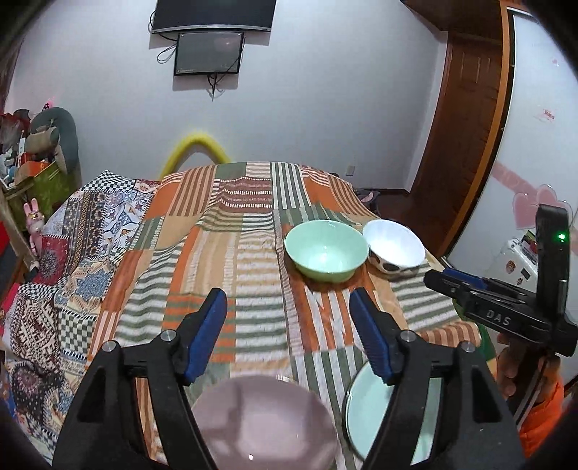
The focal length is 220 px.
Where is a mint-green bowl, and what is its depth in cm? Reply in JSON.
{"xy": [328, 250], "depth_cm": 41.9}
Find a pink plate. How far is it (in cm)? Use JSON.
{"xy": [255, 421], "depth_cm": 19.6}
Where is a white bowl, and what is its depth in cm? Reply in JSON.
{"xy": [396, 248], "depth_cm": 45.2}
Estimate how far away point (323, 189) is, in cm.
73.7
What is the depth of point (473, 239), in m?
1.039
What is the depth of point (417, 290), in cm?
36.6
